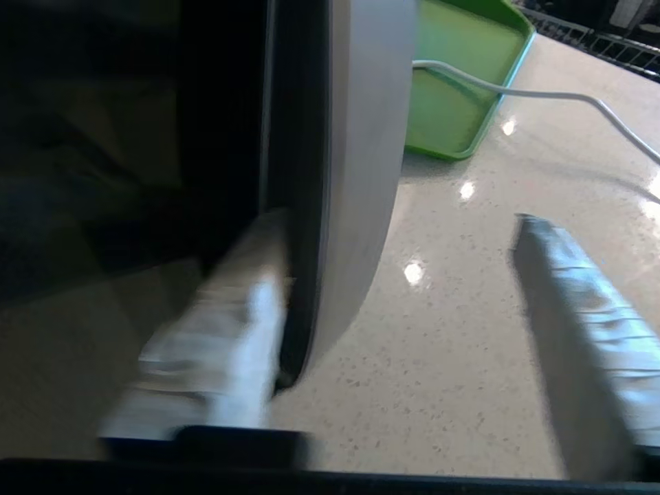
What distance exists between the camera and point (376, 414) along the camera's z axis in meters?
0.275

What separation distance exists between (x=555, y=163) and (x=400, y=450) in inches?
14.24

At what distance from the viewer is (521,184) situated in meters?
0.440

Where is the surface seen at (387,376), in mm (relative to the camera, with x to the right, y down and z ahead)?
(39, 86, 293)

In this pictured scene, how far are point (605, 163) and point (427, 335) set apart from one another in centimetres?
33.0

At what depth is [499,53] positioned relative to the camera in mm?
588

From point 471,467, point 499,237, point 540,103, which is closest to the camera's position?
point 471,467

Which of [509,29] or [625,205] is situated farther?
[509,29]

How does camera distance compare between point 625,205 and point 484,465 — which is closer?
point 484,465

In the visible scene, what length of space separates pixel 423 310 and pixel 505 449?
0.355 ft

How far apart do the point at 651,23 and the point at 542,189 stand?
0.712m

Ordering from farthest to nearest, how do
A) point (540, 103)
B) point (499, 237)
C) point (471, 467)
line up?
point (540, 103), point (499, 237), point (471, 467)

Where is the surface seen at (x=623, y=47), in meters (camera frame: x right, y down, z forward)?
(0.614, -0.418, 0.879)

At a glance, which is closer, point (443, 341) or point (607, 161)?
point (443, 341)

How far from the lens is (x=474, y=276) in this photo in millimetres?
358

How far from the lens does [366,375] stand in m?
0.292

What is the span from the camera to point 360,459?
0.256 m

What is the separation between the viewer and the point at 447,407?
0.928 ft

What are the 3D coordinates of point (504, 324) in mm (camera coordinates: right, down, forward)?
(134, 59, 331)

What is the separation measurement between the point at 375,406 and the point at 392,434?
0.065 feet

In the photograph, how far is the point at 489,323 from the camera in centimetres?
33.0

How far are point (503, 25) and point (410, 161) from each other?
13.57 inches

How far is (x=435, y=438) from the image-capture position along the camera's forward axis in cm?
26.8
